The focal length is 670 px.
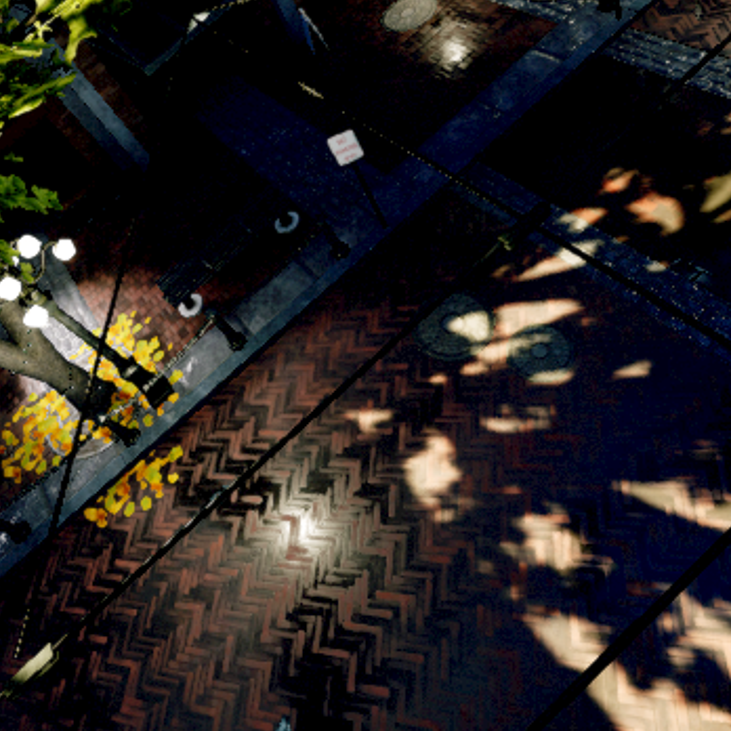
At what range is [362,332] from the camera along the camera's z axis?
924 centimetres

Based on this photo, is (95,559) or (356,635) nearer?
(356,635)

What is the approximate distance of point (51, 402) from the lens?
10284mm

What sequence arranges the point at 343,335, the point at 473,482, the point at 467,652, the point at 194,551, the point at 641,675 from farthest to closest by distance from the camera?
1. the point at 343,335
2. the point at 194,551
3. the point at 473,482
4. the point at 467,652
5. the point at 641,675

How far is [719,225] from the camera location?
329 inches

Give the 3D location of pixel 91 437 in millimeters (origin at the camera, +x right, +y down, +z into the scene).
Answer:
(-3725, 954, 8915)

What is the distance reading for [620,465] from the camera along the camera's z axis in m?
7.59

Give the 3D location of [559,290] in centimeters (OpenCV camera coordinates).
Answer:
(232, -98, 862)

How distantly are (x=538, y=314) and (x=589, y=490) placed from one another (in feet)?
7.02

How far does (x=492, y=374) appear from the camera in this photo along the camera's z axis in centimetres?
842

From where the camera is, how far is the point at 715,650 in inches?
266

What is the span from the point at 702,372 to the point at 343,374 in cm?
403

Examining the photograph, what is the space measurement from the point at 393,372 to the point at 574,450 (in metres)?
2.26

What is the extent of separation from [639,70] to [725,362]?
4.63 metres

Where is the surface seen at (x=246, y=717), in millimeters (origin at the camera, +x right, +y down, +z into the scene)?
(-1314, 3598, 7626)

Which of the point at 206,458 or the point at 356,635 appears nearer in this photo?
the point at 356,635

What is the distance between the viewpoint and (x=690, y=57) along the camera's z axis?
9529 mm

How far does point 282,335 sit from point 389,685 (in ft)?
14.5

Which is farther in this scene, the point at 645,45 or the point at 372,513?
the point at 645,45

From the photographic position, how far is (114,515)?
30.2 feet

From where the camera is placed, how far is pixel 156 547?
8.80 m

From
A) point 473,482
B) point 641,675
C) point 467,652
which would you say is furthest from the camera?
point 473,482

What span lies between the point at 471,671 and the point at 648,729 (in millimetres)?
1475
